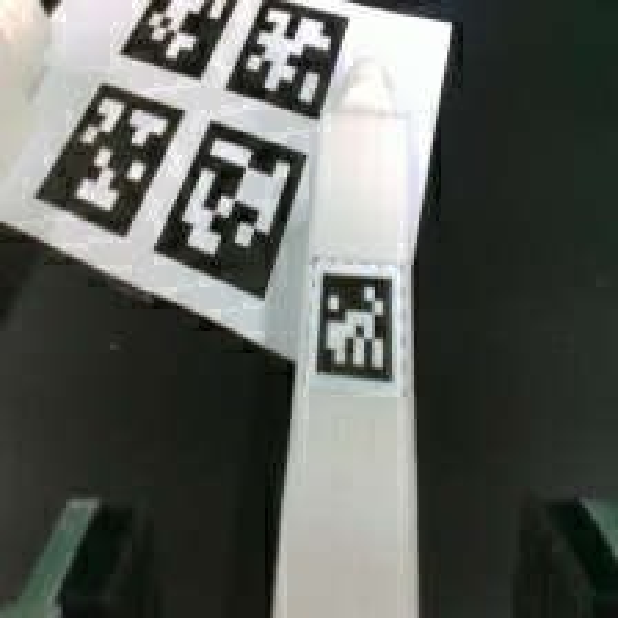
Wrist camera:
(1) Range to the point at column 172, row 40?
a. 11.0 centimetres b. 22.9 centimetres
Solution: b. 22.9 centimetres
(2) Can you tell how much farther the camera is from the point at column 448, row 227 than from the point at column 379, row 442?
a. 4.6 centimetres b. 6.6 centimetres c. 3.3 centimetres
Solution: b. 6.6 centimetres
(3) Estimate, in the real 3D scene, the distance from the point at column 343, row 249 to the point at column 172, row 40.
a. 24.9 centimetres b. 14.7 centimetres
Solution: b. 14.7 centimetres
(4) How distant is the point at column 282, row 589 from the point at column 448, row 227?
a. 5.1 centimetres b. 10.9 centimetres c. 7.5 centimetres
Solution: b. 10.9 centimetres
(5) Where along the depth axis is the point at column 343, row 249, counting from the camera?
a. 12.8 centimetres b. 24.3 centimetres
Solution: a. 12.8 centimetres
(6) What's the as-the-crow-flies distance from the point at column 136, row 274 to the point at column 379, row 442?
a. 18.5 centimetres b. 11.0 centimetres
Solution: b. 11.0 centimetres
